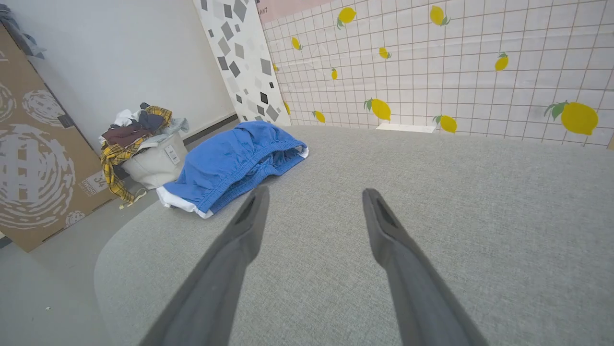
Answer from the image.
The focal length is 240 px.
Query: How far into the scene is the spot at pixel [218, 296], counting from the camera?
[A] 6.2 cm
[B] 4.1 cm
Result: [A] 6.2 cm
Query: Depth of the spot at pixel [115, 103] from the viewer?
[A] 255.2 cm
[B] 151.1 cm
[C] 89.5 cm
Result: [B] 151.1 cm
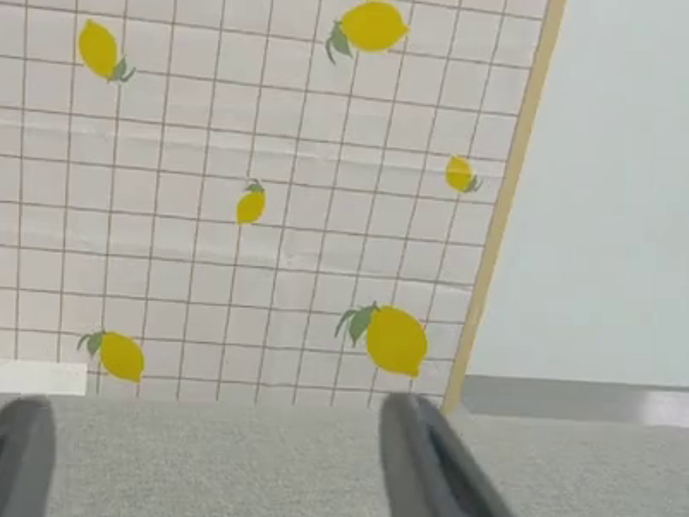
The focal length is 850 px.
Query: How far into the scene is the spot at pixel [145, 261], counting from the camera?
[A] 183.4 cm
[B] 23.5 cm
[C] 46.7 cm
[D] 92.5 cm
Result: [D] 92.5 cm
Query: Depth of the spot at pixel [121, 55] from the viewer?
[A] 39.4 cm
[B] 85.1 cm
[C] 18.2 cm
[D] 184.1 cm
Result: [B] 85.1 cm
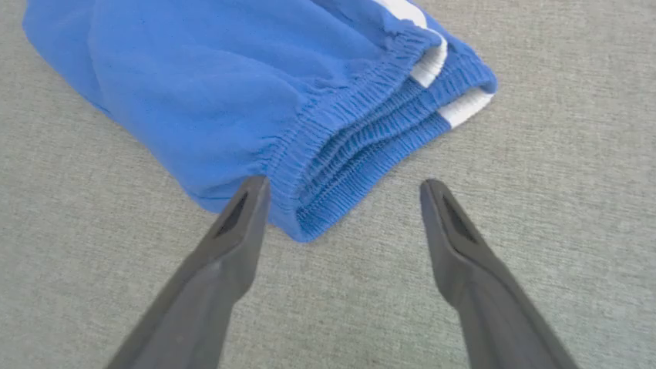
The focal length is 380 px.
Query: How far into the scene is the spot at pixel [78, 269], counting from the camera?
[A] 43.6 cm
[B] 19.9 cm
Result: [B] 19.9 cm
Query: Depth of the spot at pixel [74, 113] from the viewer?
[A] 43.3 cm
[B] 83.6 cm
[C] 11.6 cm
[D] 22.4 cm
Result: [D] 22.4 cm
